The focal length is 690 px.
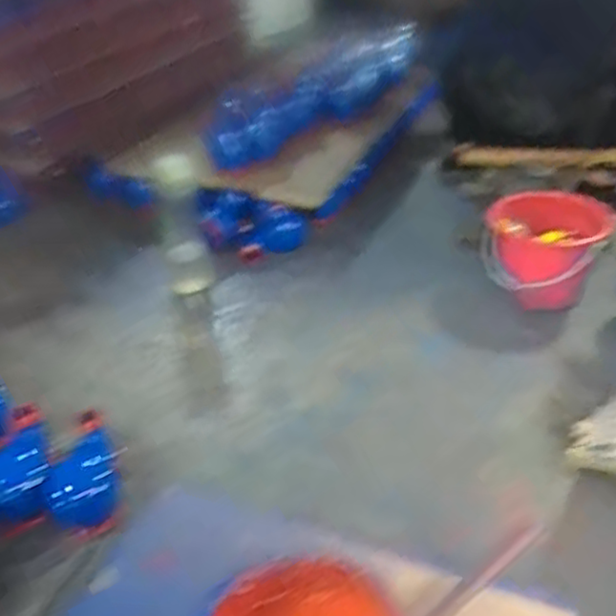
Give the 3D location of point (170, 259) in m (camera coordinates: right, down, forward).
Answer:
(-0.281, -0.100, 1.409)

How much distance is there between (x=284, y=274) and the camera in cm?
137.9

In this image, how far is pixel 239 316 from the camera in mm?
1302

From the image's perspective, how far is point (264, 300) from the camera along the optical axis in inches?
52.15

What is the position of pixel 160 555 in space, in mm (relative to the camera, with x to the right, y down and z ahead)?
(-130, 218, 608)

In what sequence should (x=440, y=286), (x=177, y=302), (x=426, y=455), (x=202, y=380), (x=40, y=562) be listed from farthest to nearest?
(x=177, y=302) > (x=440, y=286) > (x=202, y=380) > (x=426, y=455) > (x=40, y=562)

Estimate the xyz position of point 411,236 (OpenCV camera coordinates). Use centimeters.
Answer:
(23.6, -16.4, 157.2)

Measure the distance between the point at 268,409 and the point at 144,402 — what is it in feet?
0.652

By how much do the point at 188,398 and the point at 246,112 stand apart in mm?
851

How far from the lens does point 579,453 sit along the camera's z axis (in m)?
0.632

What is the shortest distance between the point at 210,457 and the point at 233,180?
0.792m

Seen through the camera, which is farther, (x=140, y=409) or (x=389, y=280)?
(x=389, y=280)

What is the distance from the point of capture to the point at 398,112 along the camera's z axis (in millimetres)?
1851

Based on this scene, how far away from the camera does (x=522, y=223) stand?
1.284m

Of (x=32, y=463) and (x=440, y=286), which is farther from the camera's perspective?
(x=440, y=286)

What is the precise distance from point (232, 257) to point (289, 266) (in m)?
0.125

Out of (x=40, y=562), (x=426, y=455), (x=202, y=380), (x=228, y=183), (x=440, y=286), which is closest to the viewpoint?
(x=40, y=562)

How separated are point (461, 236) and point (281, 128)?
1.738ft

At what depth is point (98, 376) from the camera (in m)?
1.188

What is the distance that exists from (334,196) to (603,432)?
3.381ft

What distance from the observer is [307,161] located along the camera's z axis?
1707 millimetres

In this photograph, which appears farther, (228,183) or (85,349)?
(228,183)

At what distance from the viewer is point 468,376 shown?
42.38 inches
